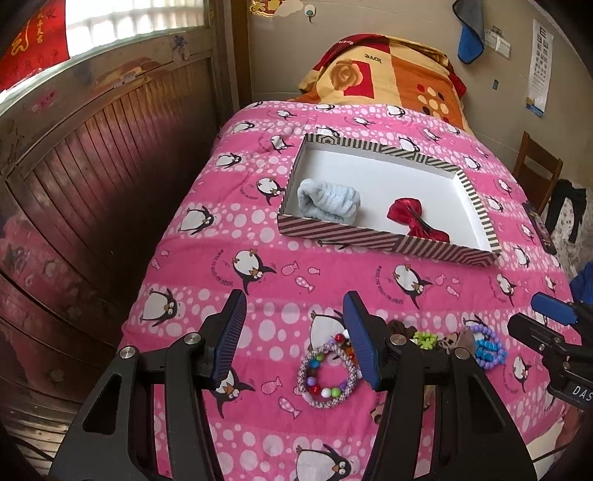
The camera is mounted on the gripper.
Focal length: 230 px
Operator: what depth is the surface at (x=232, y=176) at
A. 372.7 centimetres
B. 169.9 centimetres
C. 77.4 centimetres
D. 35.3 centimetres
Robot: D.
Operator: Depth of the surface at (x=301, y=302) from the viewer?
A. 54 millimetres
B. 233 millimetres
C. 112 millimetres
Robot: B.
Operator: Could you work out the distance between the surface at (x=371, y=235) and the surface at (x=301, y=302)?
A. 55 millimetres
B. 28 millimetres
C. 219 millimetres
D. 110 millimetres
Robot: D.
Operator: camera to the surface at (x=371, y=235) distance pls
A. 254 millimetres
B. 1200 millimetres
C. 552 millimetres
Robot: A.
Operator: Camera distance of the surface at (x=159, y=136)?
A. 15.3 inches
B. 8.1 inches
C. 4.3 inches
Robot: A.
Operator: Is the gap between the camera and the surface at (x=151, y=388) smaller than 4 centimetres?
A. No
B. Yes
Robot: A.
